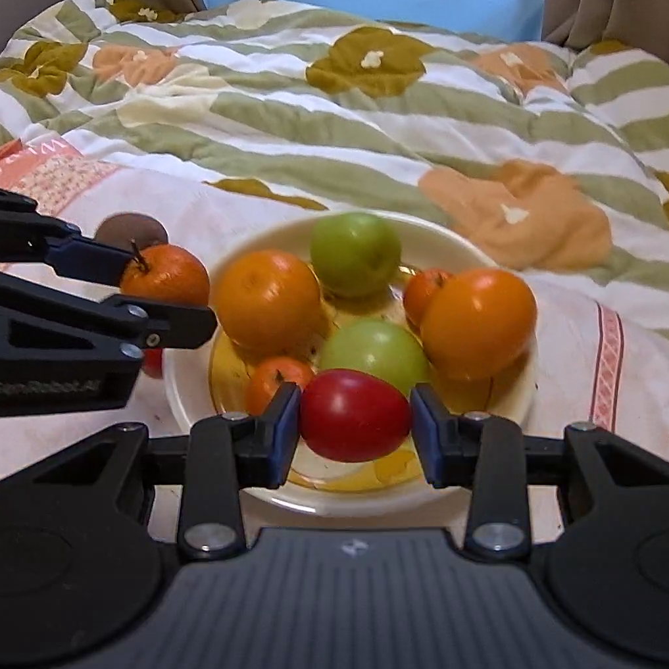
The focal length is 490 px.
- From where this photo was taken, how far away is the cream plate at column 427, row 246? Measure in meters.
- 0.316 meters
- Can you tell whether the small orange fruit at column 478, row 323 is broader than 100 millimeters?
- no
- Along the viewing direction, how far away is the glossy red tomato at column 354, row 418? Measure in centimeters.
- 13.1 centimeters
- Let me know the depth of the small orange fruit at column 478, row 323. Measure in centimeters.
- 22.3 centimeters
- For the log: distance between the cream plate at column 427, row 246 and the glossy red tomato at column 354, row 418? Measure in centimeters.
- 20.1 centimeters
